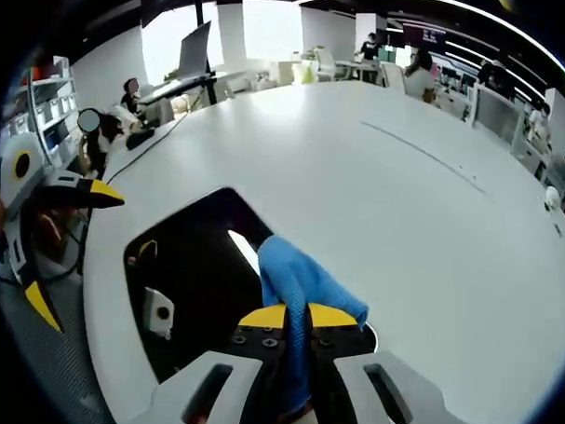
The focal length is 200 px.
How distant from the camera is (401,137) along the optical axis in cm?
32.2

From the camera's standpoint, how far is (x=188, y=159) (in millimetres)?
306

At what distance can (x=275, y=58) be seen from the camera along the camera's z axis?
145.29 inches

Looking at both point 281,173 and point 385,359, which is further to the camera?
point 281,173

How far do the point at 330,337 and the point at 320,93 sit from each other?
0.681m

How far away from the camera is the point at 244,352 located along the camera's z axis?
59mm

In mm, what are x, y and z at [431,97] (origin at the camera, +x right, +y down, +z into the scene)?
(1482, -1180, 1297)

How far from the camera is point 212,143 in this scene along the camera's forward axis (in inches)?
13.24

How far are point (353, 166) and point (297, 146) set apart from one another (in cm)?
9.5

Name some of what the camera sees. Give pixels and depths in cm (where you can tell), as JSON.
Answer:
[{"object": "cloth", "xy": [299, 283], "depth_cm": 11.8}, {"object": "round white table", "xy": [397, 194], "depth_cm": 21.0}, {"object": "mirror", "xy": [193, 269]}]

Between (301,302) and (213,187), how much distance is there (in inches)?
7.38

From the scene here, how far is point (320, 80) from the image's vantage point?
2.937 m

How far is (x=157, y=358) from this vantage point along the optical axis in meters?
0.099

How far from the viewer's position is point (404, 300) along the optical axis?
12.5cm

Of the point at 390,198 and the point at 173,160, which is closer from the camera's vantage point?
the point at 390,198

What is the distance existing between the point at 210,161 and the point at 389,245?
0.892ft

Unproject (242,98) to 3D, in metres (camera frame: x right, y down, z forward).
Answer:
(-0.141, -0.396, 0.593)

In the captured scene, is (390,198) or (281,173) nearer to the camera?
(390,198)
